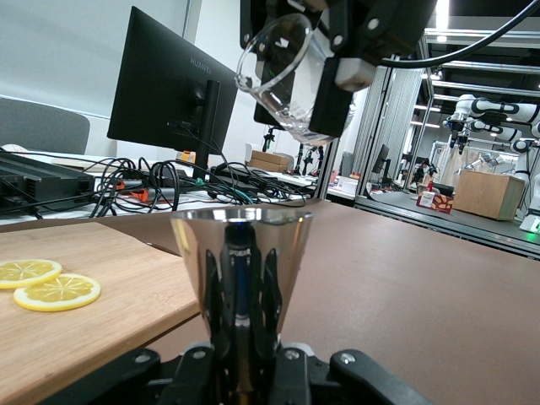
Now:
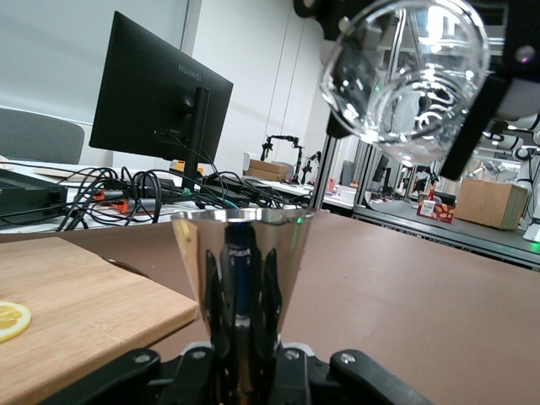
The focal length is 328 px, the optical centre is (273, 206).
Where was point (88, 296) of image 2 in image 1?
[139, 272]
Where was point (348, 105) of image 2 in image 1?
moved
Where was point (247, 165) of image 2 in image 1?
[249, 156]
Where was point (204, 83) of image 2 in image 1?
[214, 76]
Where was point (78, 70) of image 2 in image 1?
[81, 60]
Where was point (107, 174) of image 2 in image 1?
[126, 164]
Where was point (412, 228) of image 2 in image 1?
[411, 218]
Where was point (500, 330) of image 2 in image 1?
[498, 308]
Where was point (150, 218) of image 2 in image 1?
[170, 207]
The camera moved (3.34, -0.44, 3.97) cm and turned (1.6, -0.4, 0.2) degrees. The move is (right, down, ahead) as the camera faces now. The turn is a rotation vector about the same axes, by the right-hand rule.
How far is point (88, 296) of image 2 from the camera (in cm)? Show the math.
Match in image 1: (139, 272)
Lens distortion: small
With the camera's turn undone = (139, 272) rotated by (-1.6, 0.4, -0.2) degrees = (141, 282)
Shift in x = 141 - 88 = 53 px
Pixels from centre = 141 - 273 = -132 px
Depth = (focal length × move right - pixels from centre × move ahead) / shift = (328 × 3.34 - (-132) × 3.97) / 53 = (1095.52 - (-524.04)) / 53 = 1619.56 / 53 = 30.6 cm
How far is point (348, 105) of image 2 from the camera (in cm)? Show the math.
Match in image 1: it moved, so can't triangulate
Estimated depth ≈ 20.9 cm
